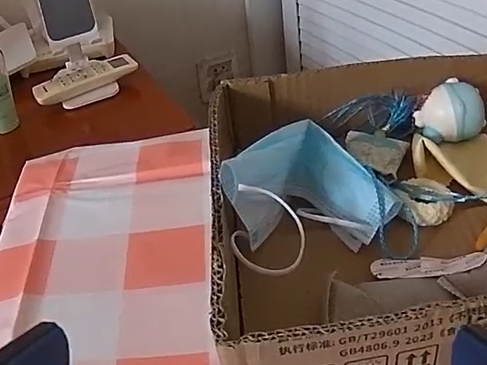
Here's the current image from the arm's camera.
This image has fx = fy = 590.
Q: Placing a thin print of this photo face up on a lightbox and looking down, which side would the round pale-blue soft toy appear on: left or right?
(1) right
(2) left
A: 1
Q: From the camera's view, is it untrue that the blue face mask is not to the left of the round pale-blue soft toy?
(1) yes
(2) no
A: 1
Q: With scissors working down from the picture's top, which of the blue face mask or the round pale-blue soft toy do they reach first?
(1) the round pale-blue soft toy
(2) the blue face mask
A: 1
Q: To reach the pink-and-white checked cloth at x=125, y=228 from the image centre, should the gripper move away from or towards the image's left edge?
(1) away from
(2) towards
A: 2
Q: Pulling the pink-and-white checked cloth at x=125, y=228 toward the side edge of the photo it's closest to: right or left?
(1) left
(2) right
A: 1
